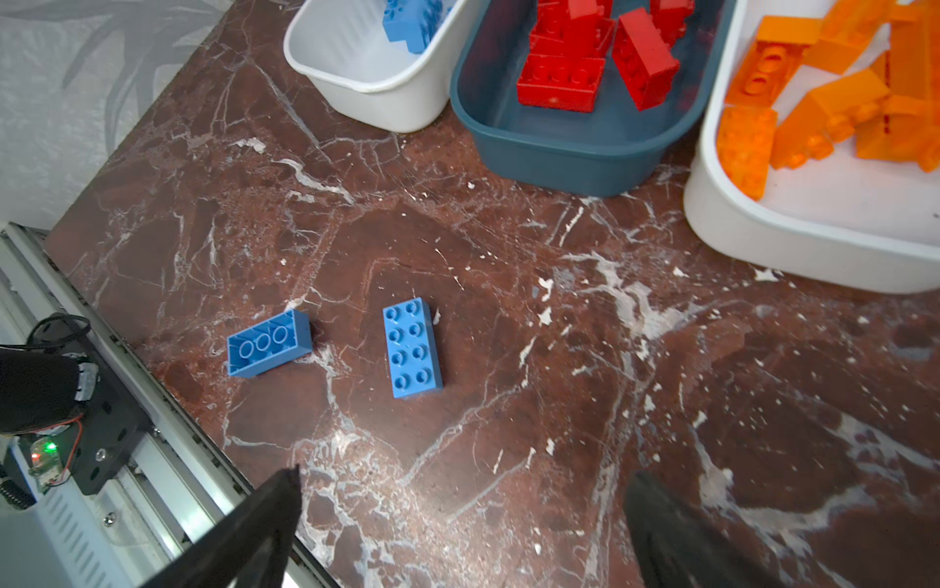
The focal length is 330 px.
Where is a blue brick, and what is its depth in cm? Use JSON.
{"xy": [266, 346], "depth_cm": 26.7}
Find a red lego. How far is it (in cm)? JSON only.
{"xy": [647, 66], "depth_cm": 24.3}
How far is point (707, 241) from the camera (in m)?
0.221
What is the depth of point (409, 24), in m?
0.334
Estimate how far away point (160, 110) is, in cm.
44.5
